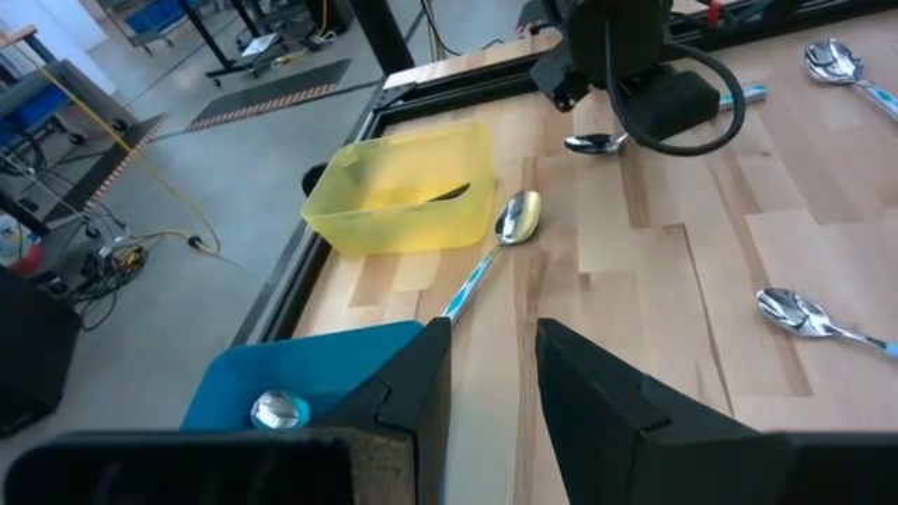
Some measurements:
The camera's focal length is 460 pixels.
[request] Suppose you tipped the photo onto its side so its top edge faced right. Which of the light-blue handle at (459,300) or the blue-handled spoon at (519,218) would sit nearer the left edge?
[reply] The light-blue handle
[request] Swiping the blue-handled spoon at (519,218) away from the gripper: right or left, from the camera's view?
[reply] Right
